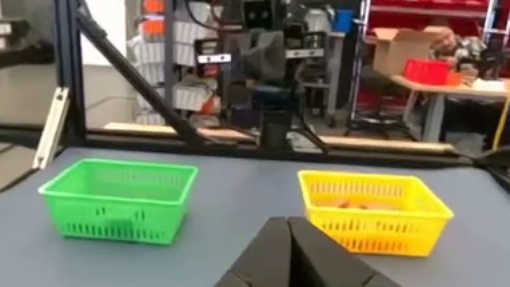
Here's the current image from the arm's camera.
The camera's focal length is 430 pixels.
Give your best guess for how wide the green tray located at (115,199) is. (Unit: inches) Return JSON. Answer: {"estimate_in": 5.8}
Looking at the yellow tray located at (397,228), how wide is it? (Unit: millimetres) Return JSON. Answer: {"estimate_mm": 144}
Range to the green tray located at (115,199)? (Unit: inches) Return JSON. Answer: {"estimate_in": 17.0}
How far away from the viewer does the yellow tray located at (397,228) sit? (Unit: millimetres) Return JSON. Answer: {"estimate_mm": 443}
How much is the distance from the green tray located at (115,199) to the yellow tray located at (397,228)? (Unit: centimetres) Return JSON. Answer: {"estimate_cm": 28.7}
